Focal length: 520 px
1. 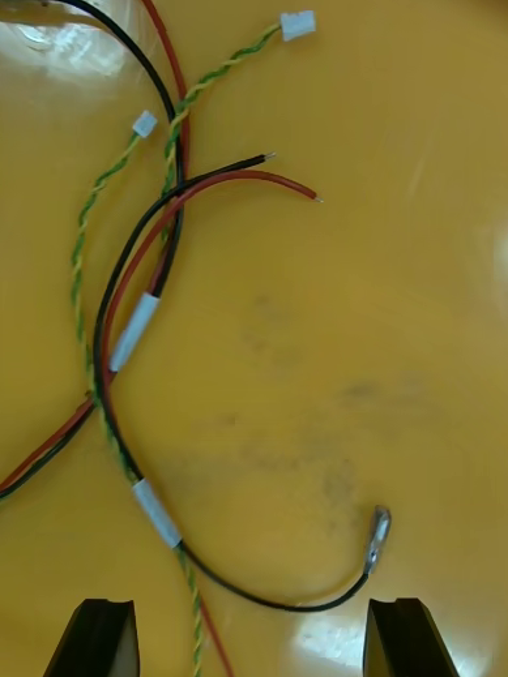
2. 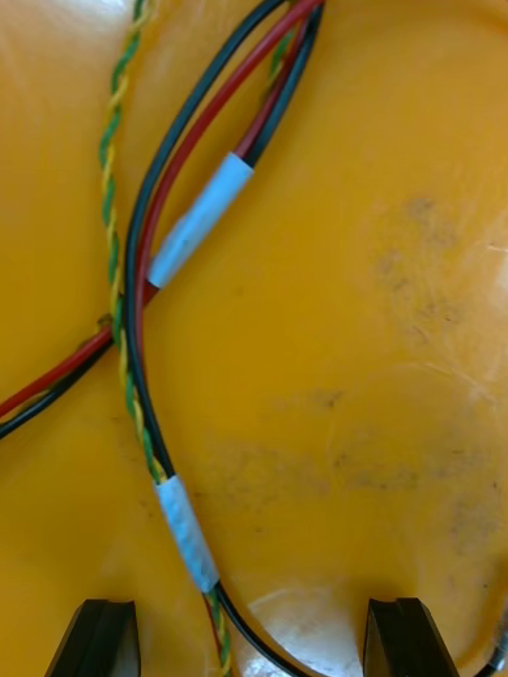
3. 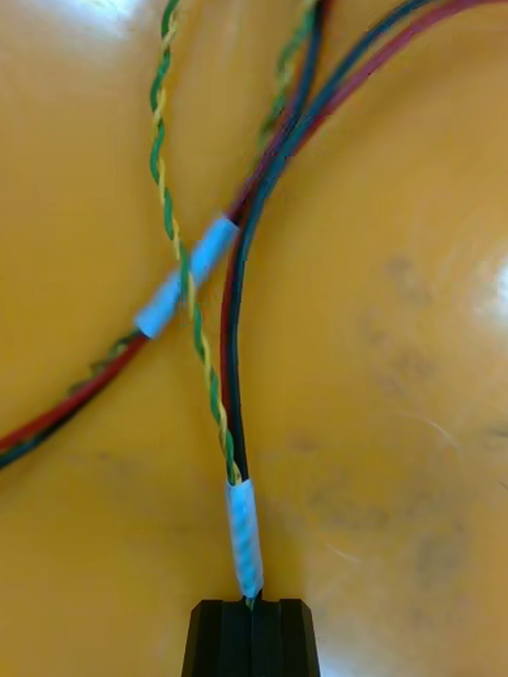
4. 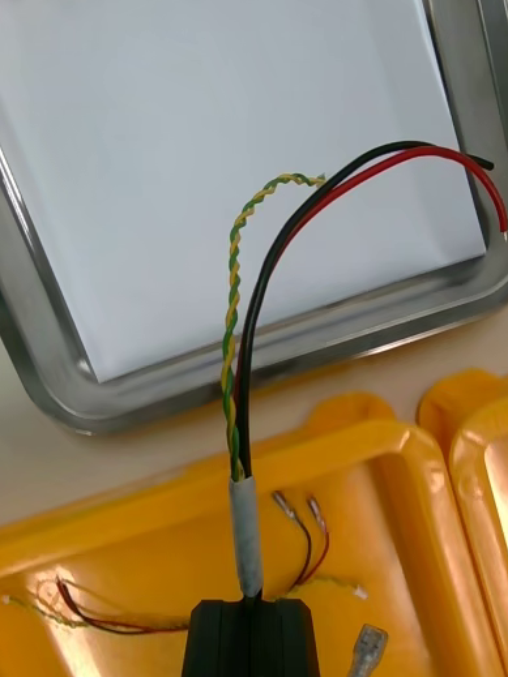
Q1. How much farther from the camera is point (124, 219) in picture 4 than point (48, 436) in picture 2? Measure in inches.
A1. 6.7

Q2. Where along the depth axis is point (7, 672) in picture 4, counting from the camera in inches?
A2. 12.2

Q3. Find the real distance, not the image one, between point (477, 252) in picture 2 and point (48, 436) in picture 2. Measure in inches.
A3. 3.2

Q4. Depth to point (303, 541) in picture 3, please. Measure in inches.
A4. 3.9

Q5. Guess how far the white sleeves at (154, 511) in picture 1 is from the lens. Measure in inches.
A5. 5.9

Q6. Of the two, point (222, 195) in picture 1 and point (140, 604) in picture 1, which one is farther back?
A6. point (140, 604) in picture 1

